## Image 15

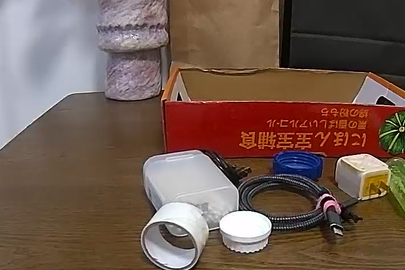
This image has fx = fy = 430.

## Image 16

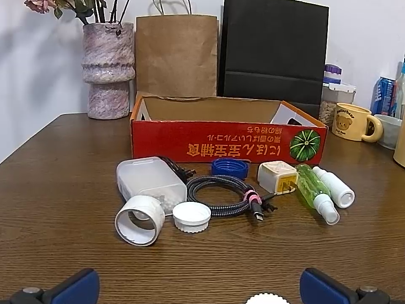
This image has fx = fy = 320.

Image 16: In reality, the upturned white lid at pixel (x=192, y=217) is 0.040 m wide.
